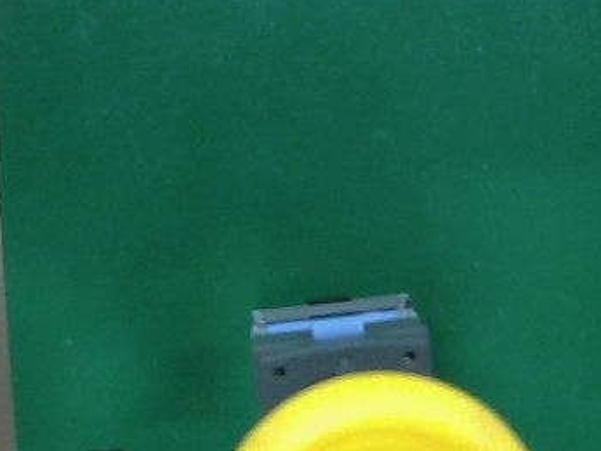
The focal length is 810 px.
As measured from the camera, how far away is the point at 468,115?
0.161 m

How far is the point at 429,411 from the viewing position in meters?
0.125

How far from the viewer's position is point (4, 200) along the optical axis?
0.158 m

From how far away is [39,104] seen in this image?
157 mm

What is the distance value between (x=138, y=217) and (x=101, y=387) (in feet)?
0.112

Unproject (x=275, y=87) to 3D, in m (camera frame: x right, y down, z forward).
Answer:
(-0.005, -0.027, 0.159)

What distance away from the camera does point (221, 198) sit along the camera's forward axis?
160 mm

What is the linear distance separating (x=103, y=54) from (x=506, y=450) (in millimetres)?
103

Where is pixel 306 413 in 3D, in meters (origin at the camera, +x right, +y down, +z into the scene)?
(0.001, 0.029, 0.127)

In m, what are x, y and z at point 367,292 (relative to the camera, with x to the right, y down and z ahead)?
(0.013, 0.013, 0.163)

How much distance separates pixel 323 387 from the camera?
0.131 meters

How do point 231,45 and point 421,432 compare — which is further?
point 231,45

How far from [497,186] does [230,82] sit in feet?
0.188

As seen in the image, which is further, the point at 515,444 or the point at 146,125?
the point at 146,125

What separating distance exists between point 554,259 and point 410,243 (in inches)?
1.15

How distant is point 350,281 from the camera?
0.533 ft

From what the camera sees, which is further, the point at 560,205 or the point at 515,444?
the point at 560,205

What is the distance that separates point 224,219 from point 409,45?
5.1 cm

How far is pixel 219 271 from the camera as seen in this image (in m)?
0.161

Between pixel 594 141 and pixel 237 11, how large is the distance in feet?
0.250

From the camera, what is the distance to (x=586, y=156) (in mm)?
161
